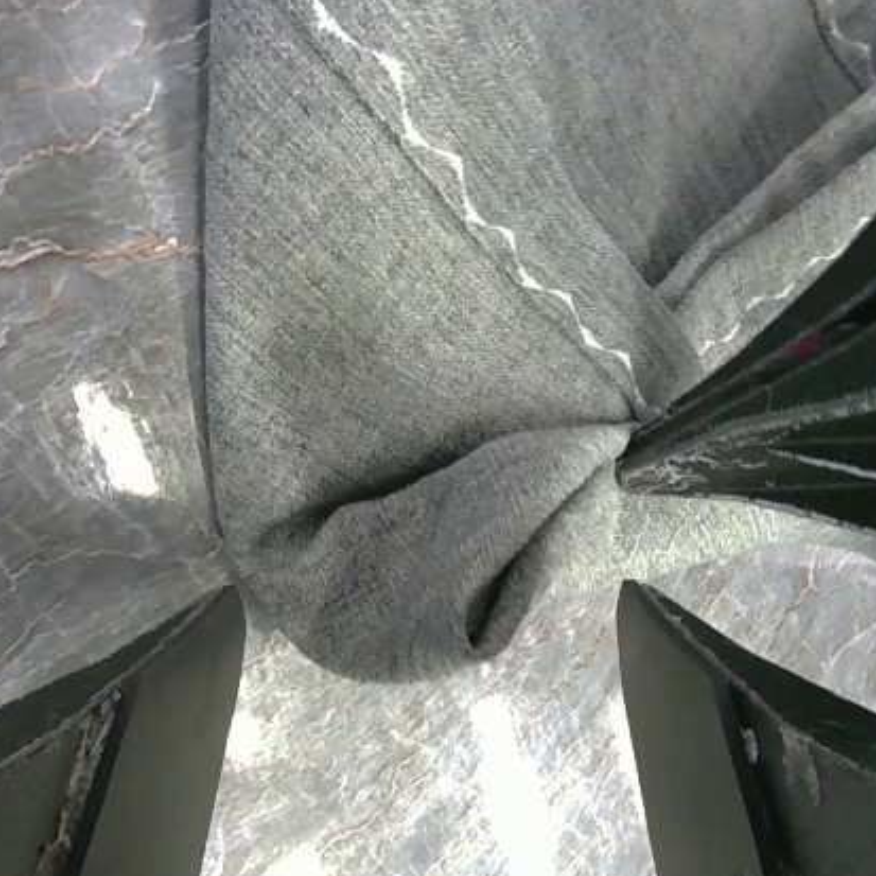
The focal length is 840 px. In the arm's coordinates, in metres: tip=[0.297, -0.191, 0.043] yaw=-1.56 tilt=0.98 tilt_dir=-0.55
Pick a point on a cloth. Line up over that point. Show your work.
Cloth: at (503, 215)
Going straight down, the gripper lands at: (360, 589)
Gap right in the image ≈ 0.041 m
Gap up in the image ≈ 0.080 m
Image right, in the arm's axes = (cos(yaw), sin(yaw)) = (cos(-1.56), sin(-1.56)) = (0.011, -1.000)
Image up, in the arm's axes = (-sin(yaw), cos(yaw)) = (1.000, 0.011)
Move = gap right × image right + gap up × image up = 0.041 × (0.011, -1.000) + 0.080 × (1.000, 0.011) = (0.080, -0.040) m
Goal = tip + move = (0.297, -0.191) + (0.080, -0.040) = (0.377, -0.231) m
Length of the move = √(0.080² + (-0.040)²) = 0.089 m
Already lined up (within 0.02 m)? 0.089 ≥ 0.02, so no
